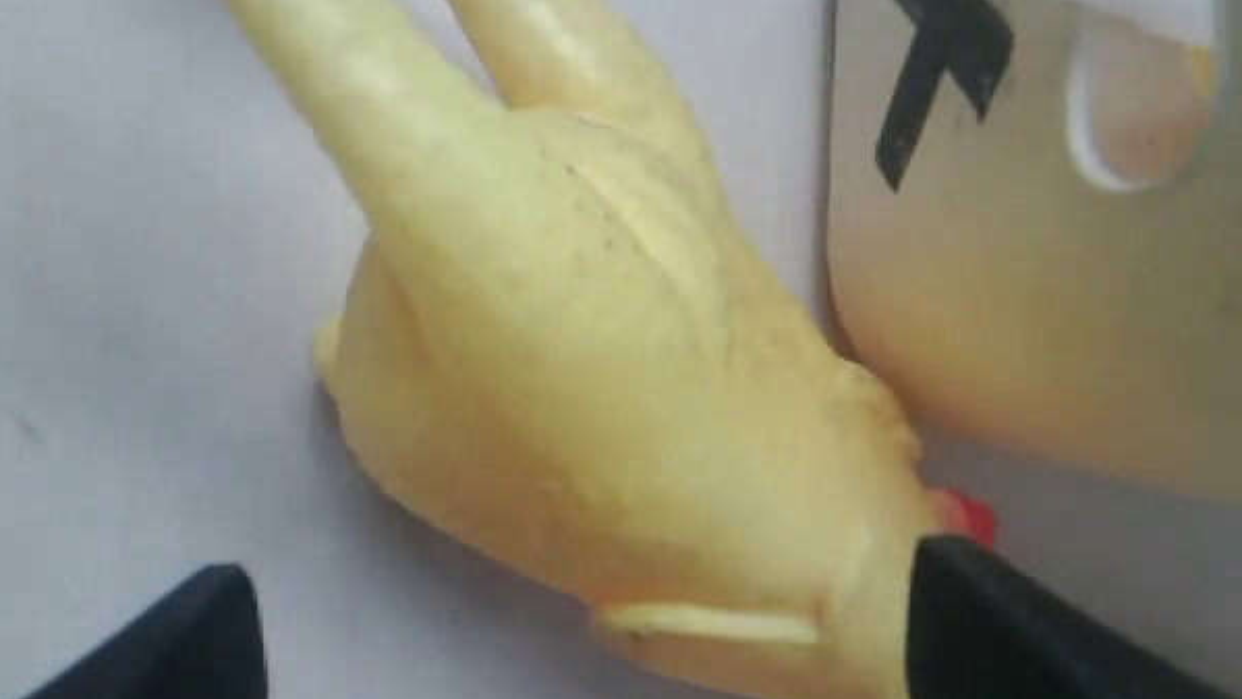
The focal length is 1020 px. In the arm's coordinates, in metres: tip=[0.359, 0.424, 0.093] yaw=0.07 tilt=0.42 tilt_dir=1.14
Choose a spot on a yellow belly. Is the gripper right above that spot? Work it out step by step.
Yellow belly: pixel (600, 417)
Going straight down, the gripper lands at: (526, 569)
Offset right in the image ≈ 0.006 m
Offset up in the image ≈ 0.026 m
Image right, in the arm's axes = (cos(yaw), sin(yaw)) = (cos(0.07), sin(0.07)) = (0.998, 0.070)
Image up, in the arm's axes = (-sin(yaw), cos(yaw)) = (-0.070, 0.998)
Move = offset right × image right + offset up × image up = 0.006 × (0.998, 0.070) + 0.026 × (-0.070, 0.998) = (0.004, 0.026) m
New position = tip + move = (0.359, 0.424) + (0.004, 0.026) = (0.363, 0.450) m
Length of the move = √(0.004² + 0.026²) = 0.026 m
Lined up (within 0.02 m)? 0.026 ≥ 0.02, so no
